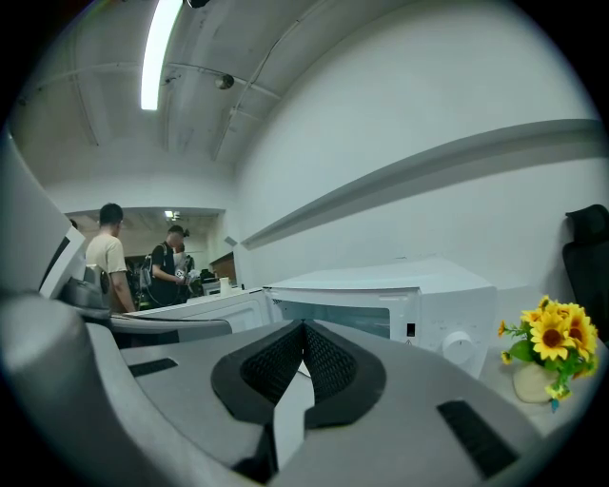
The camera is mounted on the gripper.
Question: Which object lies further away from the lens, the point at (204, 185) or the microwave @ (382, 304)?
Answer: the point at (204, 185)

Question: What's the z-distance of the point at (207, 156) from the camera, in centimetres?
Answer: 216.6 centimetres

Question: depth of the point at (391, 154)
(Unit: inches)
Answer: 24.9 inches

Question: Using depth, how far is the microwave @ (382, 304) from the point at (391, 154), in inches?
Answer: 31.9 inches

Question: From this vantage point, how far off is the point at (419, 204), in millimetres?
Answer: 677 millimetres

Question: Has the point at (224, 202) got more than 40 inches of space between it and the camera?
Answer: yep

